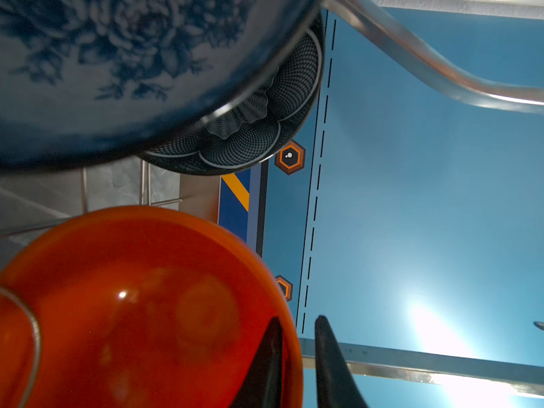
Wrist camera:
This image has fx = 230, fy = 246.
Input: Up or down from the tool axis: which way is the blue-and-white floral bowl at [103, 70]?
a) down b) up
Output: b
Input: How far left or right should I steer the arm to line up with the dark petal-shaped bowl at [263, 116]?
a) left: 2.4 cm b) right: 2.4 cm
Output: a
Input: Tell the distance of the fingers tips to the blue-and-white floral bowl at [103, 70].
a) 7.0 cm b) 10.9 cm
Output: b
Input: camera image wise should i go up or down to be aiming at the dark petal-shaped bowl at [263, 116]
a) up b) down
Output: a
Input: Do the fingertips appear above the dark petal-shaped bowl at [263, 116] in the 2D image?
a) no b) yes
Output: a
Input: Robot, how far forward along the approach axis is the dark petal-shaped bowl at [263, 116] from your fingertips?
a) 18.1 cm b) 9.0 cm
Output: b
